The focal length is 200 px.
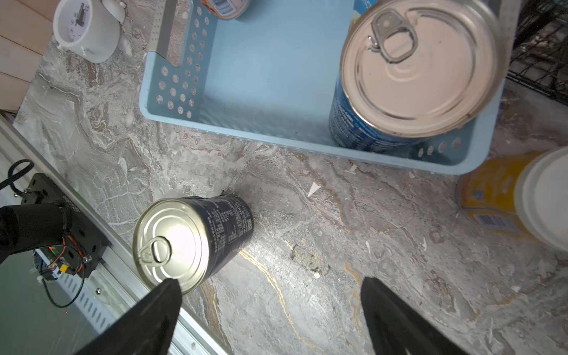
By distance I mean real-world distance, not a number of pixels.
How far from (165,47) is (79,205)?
298mm

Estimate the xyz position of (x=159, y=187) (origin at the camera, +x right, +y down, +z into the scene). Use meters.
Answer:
(-0.173, 0.016, 0.299)

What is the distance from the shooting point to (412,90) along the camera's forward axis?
12.2cm

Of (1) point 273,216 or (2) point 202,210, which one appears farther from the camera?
(1) point 273,216

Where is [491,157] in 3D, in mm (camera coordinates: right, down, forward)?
(217, -17, 198)

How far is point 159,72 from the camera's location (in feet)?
0.707

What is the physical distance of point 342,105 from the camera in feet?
0.472

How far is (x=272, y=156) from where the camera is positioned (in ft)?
0.843

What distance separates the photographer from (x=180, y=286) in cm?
16.1

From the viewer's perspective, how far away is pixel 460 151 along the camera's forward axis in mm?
141

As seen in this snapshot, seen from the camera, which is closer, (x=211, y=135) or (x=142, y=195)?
(x=211, y=135)

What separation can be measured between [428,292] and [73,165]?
54.8 cm

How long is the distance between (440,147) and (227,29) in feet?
0.961

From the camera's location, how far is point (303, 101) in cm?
24.9

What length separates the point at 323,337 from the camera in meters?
0.230

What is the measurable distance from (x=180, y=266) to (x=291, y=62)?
24.6 centimetres

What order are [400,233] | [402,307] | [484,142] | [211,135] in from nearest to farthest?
[402,307]
[484,142]
[400,233]
[211,135]
